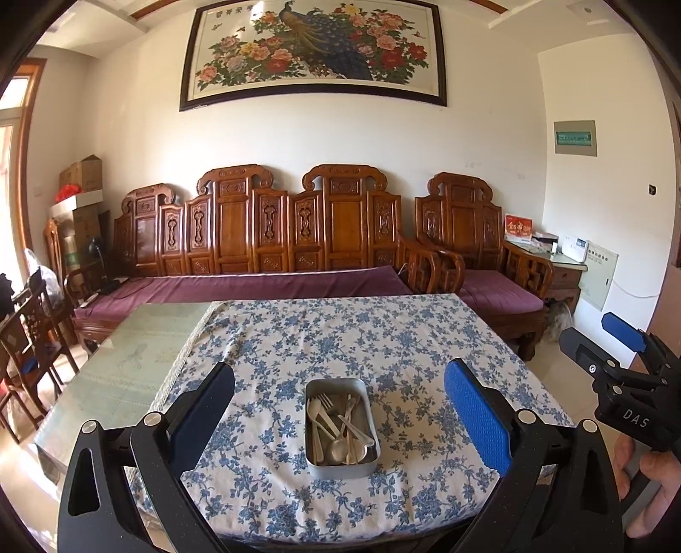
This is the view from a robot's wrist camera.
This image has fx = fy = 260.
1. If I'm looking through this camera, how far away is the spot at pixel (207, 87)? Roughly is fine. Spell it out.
one hundred nineteen centimetres
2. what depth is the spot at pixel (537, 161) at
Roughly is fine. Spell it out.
one hundred fifty-two centimetres
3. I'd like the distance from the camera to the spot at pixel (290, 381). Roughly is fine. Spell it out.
fifty-nine centimetres
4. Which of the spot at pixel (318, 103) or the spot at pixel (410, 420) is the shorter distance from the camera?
the spot at pixel (410, 420)
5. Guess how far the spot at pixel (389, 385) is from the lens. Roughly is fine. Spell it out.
fifty-eight centimetres
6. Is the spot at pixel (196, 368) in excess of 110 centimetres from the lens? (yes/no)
no
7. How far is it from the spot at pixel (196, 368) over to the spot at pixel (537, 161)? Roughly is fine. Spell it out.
two hundred fifty-seven centimetres
